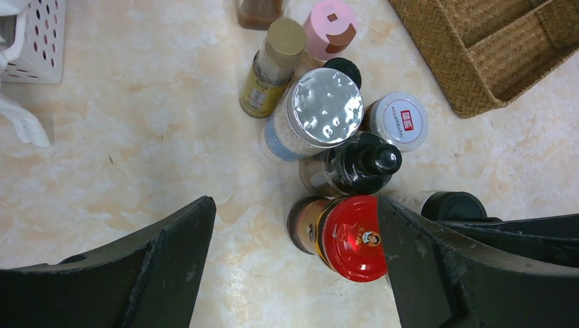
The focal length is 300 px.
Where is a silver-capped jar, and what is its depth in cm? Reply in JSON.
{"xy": [314, 119], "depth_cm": 21.0}
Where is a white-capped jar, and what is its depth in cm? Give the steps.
Position in the image: (394, 116)
Opposite edges: (373, 104), (426, 135)
Size in the image = sqrt((426 - 373)^2 + (135 - 104)^2) = 61 px
Actual size: about 6.3 cm
Depth = focal length * actual size / size in the image = 300 * 6.3 / 61 = 31.0 cm
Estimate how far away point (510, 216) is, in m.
0.435
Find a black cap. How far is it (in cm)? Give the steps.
Position in the image: (343, 61)
Opposite edges: (330, 60), (361, 79)
Size in the image = sqrt((361 - 330)^2 + (79 - 60)^2) = 36 px
Actual size: about 3.4 cm
Depth = focal length * actual size / size in the image = 300 * 3.4 / 36 = 28.3 cm
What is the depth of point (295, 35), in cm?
21.1
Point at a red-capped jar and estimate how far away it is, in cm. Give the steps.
Position in the image: (332, 225)
Opposite edges: (335, 199), (337, 272)
Size in the image = sqrt((337 - 335)^2 + (272 - 199)^2) = 73 px
Actual size: about 5.5 cm
Depth = focal length * actual size / size in the image = 300 * 5.5 / 73 = 22.6 cm
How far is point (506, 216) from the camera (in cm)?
43.3
